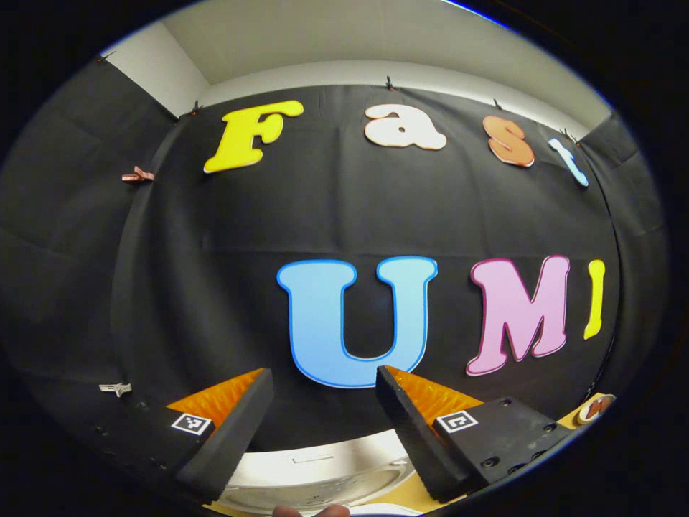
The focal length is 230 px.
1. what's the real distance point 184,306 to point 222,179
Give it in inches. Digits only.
15.1
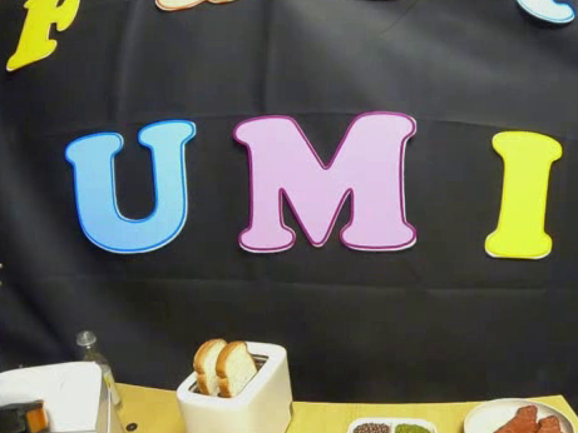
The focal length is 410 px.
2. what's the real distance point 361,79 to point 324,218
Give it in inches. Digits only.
12.9
